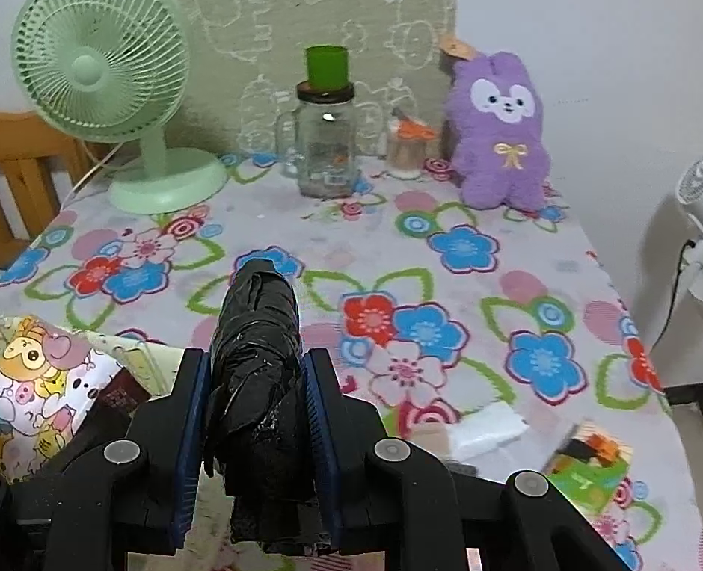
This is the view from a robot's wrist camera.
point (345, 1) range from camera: 547 millimeters
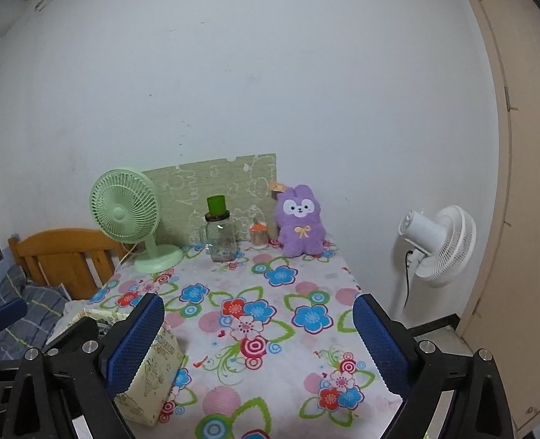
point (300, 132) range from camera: 713 millimeters
